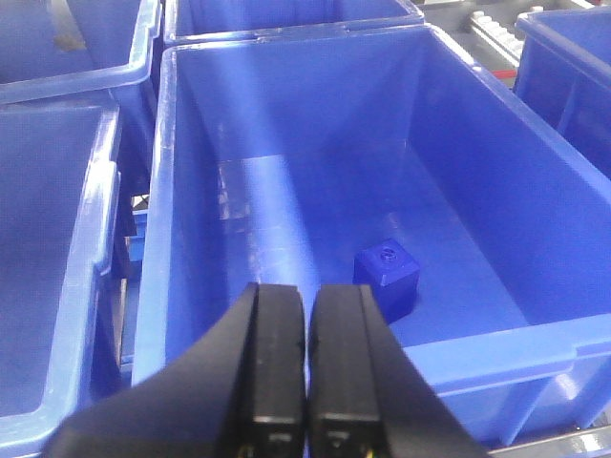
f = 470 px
farther from camera (pixel (406,301) vs pixel (307,86)):
pixel (307,86)
distant one of pixel (77,125), pixel (114,238):
pixel (77,125)
depth reading for pixel (316,69):
62 centimeters
